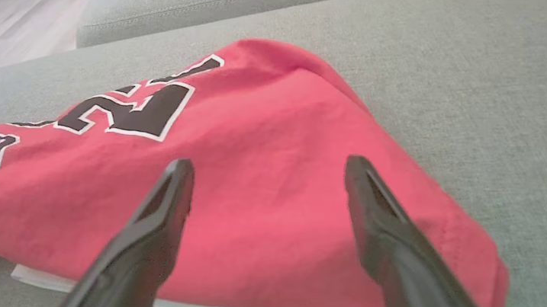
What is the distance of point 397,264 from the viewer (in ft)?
0.249

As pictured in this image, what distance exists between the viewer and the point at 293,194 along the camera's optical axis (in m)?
0.164

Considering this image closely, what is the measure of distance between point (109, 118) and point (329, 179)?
0.390 ft

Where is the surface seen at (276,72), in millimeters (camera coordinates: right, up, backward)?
(2, 47, -217)

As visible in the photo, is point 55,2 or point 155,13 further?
point 55,2

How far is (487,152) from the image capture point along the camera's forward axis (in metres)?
0.199

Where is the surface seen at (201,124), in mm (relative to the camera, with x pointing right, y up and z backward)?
(-35, 14, -181)

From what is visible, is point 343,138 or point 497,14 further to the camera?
point 497,14

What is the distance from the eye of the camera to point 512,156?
0.195 metres

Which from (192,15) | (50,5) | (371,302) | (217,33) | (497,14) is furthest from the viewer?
(50,5)

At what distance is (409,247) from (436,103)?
0.576ft

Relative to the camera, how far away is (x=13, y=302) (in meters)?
0.195

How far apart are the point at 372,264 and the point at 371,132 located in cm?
10.1

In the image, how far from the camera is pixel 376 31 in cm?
30.4

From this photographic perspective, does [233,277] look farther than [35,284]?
No

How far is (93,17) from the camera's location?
0.604 meters

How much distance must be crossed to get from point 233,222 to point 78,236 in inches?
2.90

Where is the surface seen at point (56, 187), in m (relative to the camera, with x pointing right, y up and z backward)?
(-0.100, -0.015, -0.170)

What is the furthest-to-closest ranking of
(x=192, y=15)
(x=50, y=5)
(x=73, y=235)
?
(x=50, y=5), (x=192, y=15), (x=73, y=235)

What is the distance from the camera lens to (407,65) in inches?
10.30

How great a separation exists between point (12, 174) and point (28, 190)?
1.4 centimetres

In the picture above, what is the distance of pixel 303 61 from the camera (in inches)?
8.52

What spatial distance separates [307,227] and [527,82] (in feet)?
0.583
